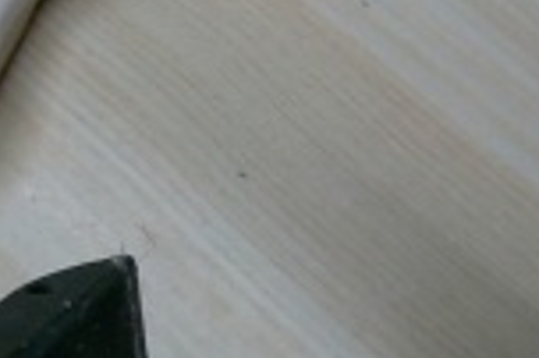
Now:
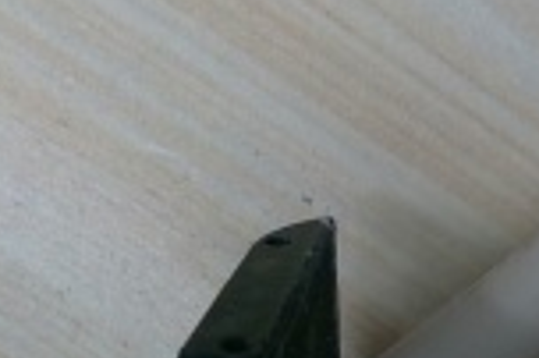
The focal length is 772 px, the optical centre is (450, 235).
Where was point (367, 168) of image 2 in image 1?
out of view
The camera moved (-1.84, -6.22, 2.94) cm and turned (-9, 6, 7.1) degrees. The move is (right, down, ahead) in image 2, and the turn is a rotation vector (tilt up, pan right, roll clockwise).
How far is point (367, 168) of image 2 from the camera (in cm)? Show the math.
Same point in image 1: out of view, so can't triangulate
Depth by eye ~ 11.6 cm
